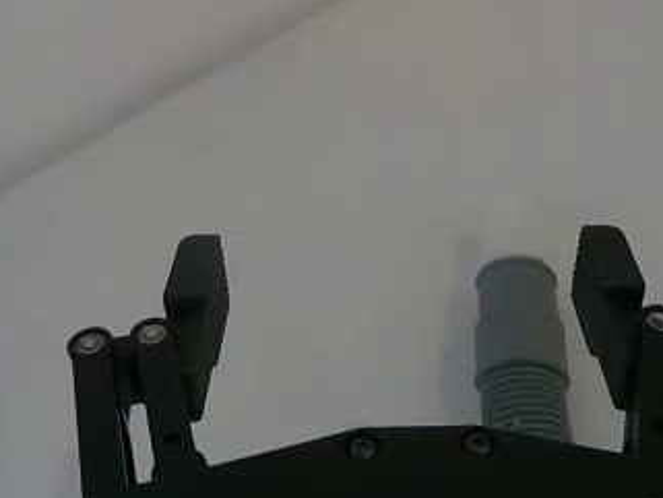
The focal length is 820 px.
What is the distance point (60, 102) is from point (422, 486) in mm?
316

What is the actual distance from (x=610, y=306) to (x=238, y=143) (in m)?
0.222

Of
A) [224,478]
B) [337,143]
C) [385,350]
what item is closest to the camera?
[224,478]

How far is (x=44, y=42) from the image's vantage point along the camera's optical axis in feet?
1.158

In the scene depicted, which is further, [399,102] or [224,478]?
[399,102]

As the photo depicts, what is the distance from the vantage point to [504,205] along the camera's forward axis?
29.6 centimetres

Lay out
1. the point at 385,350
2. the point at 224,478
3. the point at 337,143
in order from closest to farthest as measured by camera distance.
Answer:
the point at 224,478
the point at 385,350
the point at 337,143

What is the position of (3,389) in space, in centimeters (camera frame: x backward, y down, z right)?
(-28.5, 4.6, -11.0)

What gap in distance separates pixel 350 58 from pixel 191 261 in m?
0.229

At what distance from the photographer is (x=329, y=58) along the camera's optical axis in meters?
0.372

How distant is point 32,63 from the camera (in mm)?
355

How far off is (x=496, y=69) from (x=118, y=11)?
0.173 m

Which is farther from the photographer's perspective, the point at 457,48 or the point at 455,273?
the point at 457,48

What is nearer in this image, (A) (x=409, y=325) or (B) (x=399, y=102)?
(A) (x=409, y=325)

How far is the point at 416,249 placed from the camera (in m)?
0.291

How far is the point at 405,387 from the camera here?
0.848 ft

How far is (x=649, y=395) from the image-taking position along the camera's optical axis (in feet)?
0.430

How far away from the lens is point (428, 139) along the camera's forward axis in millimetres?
326

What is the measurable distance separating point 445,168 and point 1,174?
8.00 inches

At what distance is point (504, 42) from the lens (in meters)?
0.355

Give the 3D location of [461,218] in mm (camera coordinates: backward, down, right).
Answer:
(-297, -12, 48)

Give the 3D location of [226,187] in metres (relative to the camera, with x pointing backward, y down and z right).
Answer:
(-0.329, -0.025, -0.042)

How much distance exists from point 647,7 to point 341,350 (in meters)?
0.217
